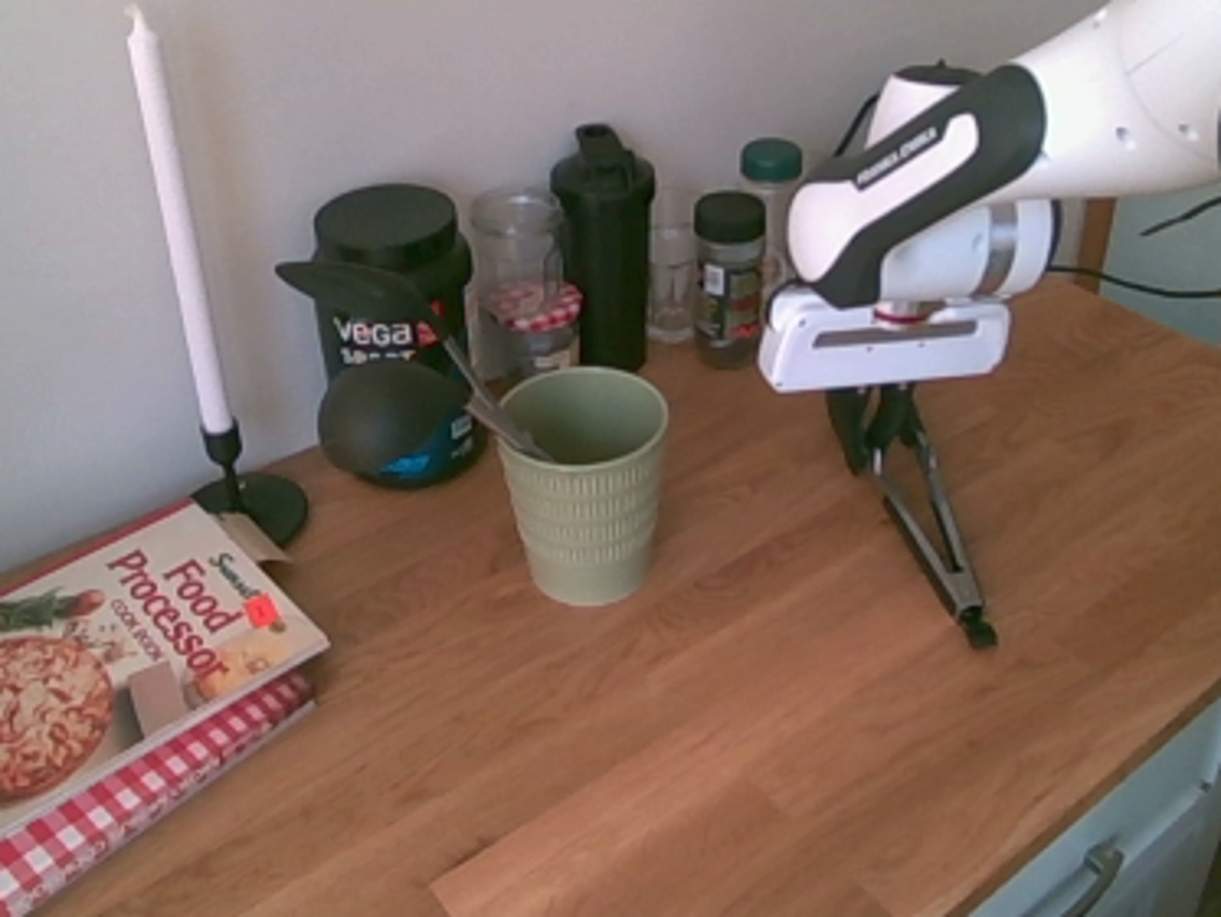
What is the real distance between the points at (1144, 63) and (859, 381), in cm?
44.8
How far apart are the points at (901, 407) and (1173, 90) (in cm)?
48.9
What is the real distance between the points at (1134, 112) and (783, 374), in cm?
41.4
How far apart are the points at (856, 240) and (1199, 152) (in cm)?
22.1
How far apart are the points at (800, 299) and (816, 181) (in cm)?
16.3
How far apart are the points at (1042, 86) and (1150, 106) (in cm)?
6.5
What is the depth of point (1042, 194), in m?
0.686
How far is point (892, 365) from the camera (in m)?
1.011
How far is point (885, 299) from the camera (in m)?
0.836
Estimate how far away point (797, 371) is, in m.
0.992
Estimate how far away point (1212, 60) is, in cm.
56.6
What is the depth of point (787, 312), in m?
0.974
